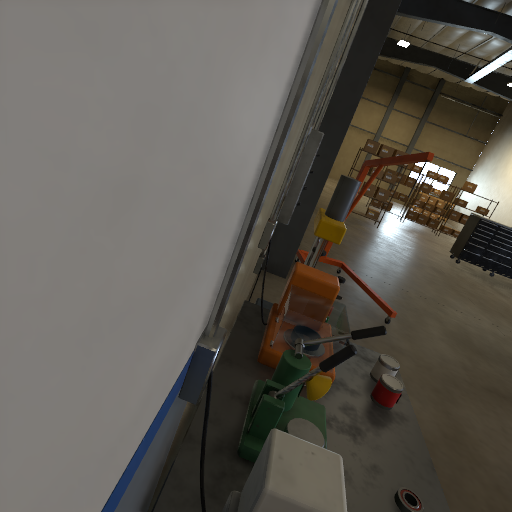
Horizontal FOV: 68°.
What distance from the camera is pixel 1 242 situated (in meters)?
0.080

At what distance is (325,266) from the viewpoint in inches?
225.95

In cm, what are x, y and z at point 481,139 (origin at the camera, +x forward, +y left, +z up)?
(2018.3, -1212.0, 626.2)

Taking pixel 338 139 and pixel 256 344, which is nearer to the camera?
pixel 256 344

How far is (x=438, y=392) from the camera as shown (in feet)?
11.229

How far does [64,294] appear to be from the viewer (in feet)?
0.379

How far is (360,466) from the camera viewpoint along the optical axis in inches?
42.22

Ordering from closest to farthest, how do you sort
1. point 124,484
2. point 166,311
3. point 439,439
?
point 166,311
point 124,484
point 439,439

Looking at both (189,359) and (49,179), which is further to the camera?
(189,359)

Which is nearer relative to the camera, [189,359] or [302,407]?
[189,359]

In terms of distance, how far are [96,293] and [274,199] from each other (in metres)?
1.189

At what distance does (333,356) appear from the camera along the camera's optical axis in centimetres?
92.4

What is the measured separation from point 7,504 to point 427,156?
4215 mm

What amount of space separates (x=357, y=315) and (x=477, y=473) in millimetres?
2020

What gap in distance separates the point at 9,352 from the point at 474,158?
24.267 meters

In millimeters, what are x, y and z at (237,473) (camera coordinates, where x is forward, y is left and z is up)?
(914, 45, -530)

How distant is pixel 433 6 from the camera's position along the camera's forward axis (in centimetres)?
1066.2

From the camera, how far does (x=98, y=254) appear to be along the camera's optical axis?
0.128m

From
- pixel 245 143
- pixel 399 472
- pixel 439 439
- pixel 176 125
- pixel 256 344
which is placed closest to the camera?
pixel 176 125

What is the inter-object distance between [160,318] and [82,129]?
0.606 ft

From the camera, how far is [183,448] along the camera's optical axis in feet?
3.038

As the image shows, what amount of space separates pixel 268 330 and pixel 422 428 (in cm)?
210.7

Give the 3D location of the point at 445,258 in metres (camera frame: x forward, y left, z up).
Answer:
(10.139, -5.117, -0.068)
